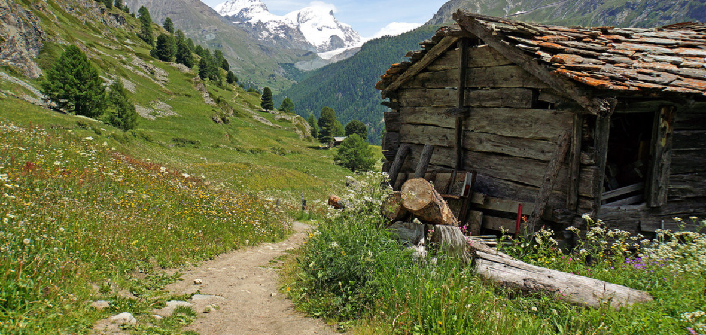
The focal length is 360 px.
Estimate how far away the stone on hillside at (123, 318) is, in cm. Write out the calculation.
Endpoints: (110, 318), (136, 321)
True span ≈ 30.9 cm
Apparent span = √((136 − 110)² + (321 − 318)²) = 26 px
Depth = focal length × true span ÷ apparent span = 360 × 30.9 ÷ 26 = 427.8 cm
